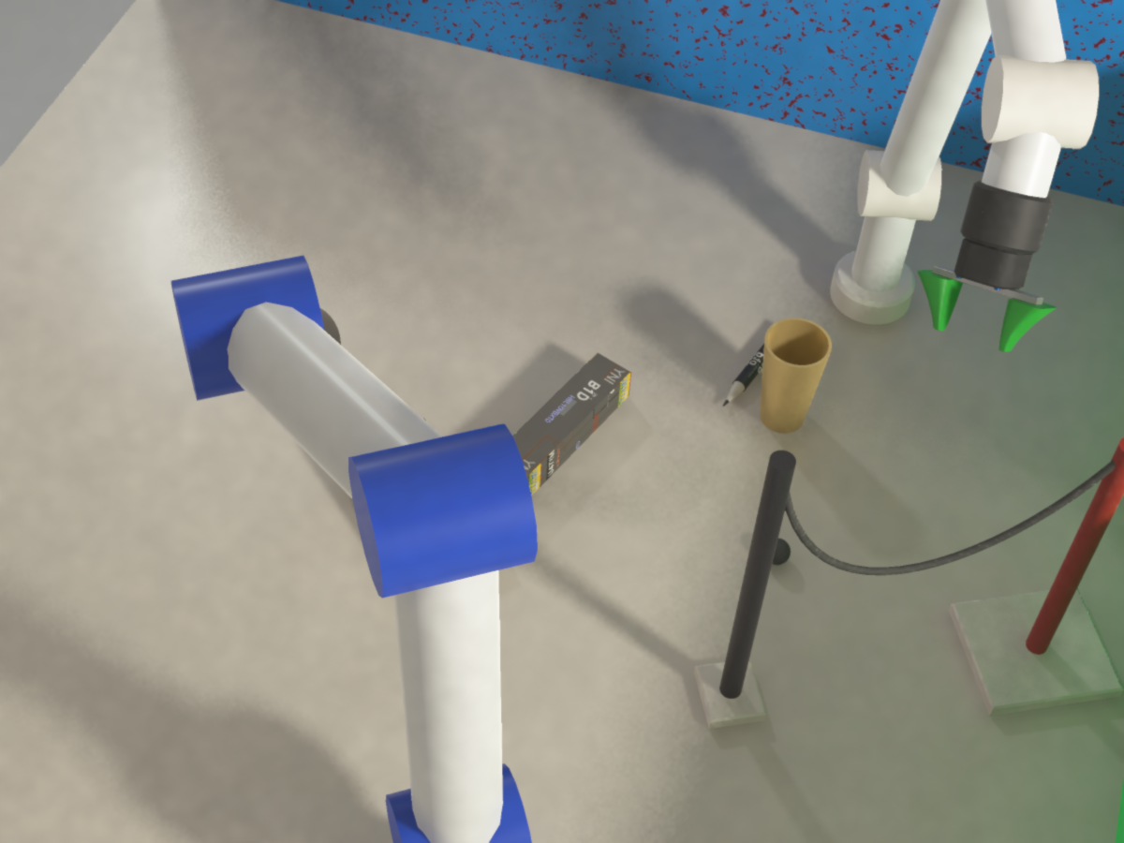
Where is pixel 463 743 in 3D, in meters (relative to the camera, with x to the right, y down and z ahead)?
(-0.067, 0.219, 1.154)

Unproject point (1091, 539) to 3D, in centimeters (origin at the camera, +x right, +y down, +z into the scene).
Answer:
(44.6, 9.9, 142.9)

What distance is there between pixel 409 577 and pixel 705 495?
73.6cm

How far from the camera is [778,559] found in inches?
63.94

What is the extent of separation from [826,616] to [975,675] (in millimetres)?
146

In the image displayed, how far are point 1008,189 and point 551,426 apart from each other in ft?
1.78

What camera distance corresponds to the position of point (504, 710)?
5.014 ft

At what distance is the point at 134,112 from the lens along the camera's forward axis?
2.02 metres

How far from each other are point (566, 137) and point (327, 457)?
103.0cm

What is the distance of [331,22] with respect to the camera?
2.14 m

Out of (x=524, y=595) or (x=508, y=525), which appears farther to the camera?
(x=524, y=595)

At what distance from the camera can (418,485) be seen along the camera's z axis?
98.5 centimetres

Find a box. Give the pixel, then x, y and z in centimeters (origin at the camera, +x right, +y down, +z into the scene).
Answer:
[570, 418], at (0.9, -0.3, 169.7)

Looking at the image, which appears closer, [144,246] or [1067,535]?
[1067,535]

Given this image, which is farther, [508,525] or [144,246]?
[144,246]

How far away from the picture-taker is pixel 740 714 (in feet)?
4.98

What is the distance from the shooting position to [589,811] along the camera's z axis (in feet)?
4.82

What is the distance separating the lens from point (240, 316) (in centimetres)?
117.1
